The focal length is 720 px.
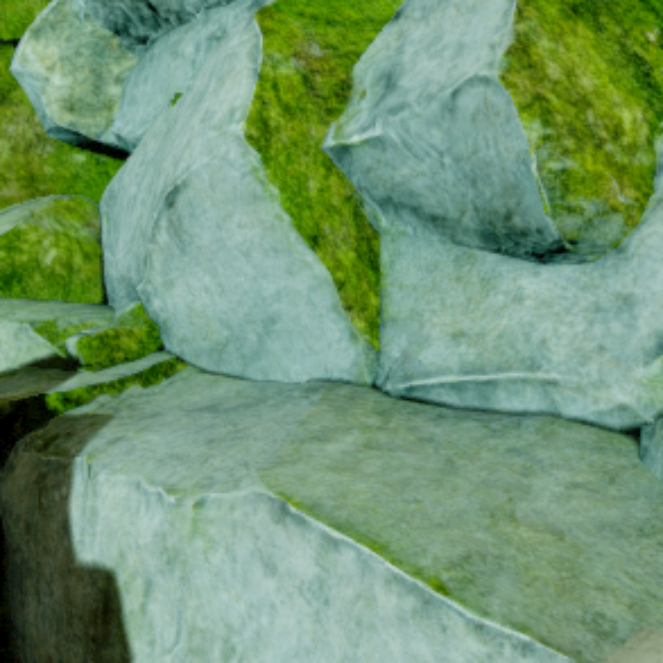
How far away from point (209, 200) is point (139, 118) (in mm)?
2948

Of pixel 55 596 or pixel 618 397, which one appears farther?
pixel 55 596

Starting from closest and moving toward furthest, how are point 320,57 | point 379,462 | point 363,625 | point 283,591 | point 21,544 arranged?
point 363,625
point 283,591
point 379,462
point 21,544
point 320,57

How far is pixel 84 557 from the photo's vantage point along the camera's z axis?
126 inches

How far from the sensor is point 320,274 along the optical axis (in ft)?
12.0

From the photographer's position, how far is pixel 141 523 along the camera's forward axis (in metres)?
2.99

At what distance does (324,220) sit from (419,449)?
4.09 feet

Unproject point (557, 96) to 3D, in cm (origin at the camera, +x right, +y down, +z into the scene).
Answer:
(95, -100, 298)

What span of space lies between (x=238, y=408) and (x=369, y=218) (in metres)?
1.21

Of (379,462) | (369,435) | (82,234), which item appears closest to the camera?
(379,462)

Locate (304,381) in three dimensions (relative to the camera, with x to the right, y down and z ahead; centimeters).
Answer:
(-16, 24, 410)

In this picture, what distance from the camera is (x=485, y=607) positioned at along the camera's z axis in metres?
2.13

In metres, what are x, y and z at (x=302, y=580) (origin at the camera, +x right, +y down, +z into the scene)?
(-0.10, 0.75, 2.50)

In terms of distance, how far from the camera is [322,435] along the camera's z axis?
314cm

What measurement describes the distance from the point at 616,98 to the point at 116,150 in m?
4.80

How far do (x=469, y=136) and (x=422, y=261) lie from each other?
81 centimetres

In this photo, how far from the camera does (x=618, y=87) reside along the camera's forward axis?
3.18m

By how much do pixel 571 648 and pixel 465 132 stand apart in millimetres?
2039

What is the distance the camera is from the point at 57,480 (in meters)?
3.44

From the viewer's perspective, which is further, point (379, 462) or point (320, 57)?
point (320, 57)

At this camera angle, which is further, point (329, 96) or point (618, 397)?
point (329, 96)

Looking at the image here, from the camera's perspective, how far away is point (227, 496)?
2765mm

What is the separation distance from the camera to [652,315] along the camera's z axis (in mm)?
2997
